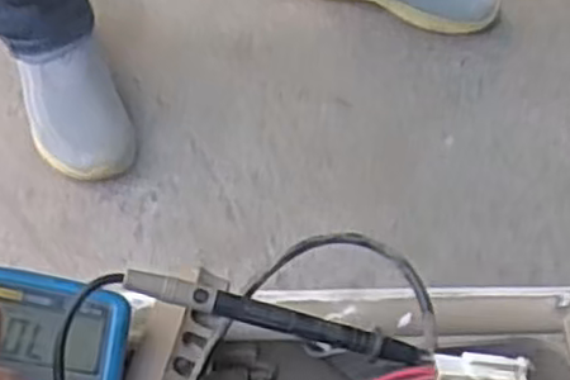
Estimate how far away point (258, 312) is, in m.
0.313
